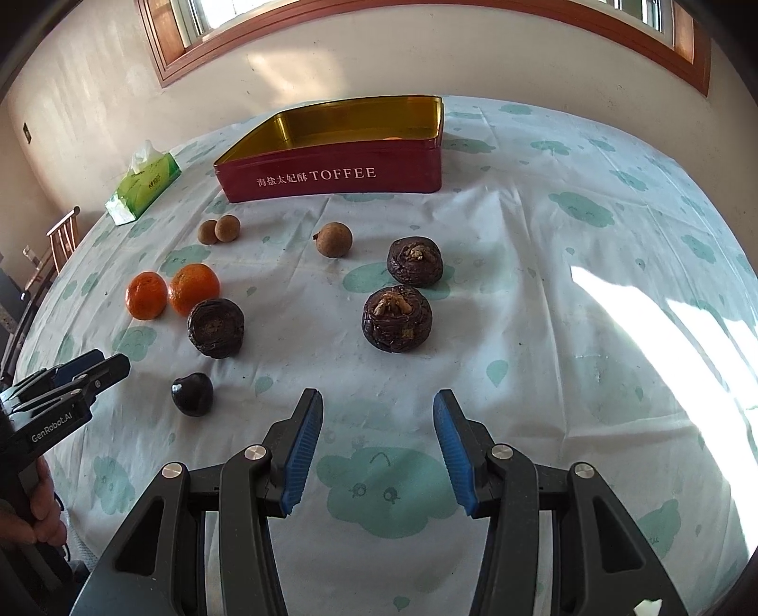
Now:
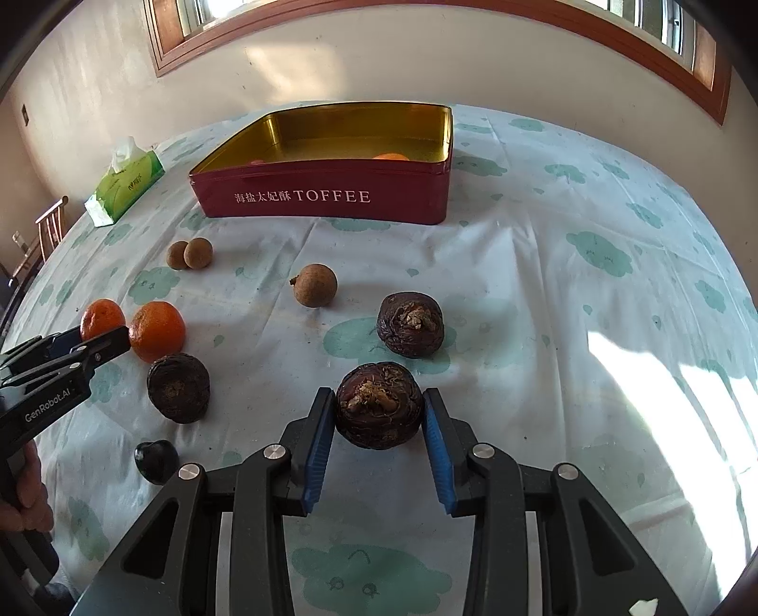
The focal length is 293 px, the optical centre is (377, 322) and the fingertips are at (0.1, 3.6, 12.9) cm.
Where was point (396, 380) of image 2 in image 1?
[409, 293]
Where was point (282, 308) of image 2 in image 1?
[306, 261]
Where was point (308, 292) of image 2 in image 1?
[328, 242]
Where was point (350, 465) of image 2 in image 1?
[369, 374]
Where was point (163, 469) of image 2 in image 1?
[198, 400]
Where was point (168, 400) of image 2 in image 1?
[207, 336]
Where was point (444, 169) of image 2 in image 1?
[435, 145]
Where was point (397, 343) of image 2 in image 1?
[404, 274]
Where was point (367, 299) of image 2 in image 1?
[378, 249]
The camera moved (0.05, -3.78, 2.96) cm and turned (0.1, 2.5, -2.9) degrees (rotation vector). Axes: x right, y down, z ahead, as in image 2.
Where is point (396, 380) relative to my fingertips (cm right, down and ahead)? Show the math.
Same point in image 1: (409, 293)
Lens distortion: small
Without the rotation = (409, 293) rotated by (-0.1, -2.5, 2.9) degrees = (398, 295)
Shift in y = 295 - 380 = -85 px
Pixels from centre = 295 - 322 = -27 px
Depth = (focal length * move down - pixels from centre * move ahead) / shift = (293 * (-3.78) - (-27) * 2.96) / (-85) = (-1107.54 - (-79.92)) / (-85) = -1027.62 / (-85) = 12.1 cm
Right of the camera = (x - centre x) * depth / focal length = (396 - 377) * 12.1 / 293 = 0.8 cm
Down from the camera = (y - centre y) * depth / focal length = (380 - 322) * 12.1 / 293 = 2.4 cm
Offset = (right, down, depth) - fingertips = (0.8, 2.4, 12.1) - (0.1, 3.6, 12.9) = (0.7, -1.2, -0.8) cm
If I closed now, would that point be between the fingertips? maybe
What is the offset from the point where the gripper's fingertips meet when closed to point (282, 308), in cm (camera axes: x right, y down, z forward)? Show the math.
Same point in image 1: (306, 261)
Lens distortion: small
Without the rotation = (306, 261) rotated by (-0.1, -2.5, 2.9) degrees = (296, 257)
Shift in y = 257 - 308 = -51 px
Pixels from centre = 257 - 322 = -65 px
Depth = (focal length * move down - pixels from centre * move ahead) / shift = (293 * (-3.78) - (-65) * 2.96) / (-51) = (-1107.54 - (-192.4)) / (-51) = -915.14 / (-51) = 17.9 cm
Right of the camera: about -6.1 cm
Down from the camera: about -0.9 cm
Offset = (right, down, depth) - fingertips = (-6.1, -0.9, 17.9) - (0.1, 3.6, 12.9) = (-6.2, -4.5, 5.0) cm
If I closed now, would that point be between the fingertips? no
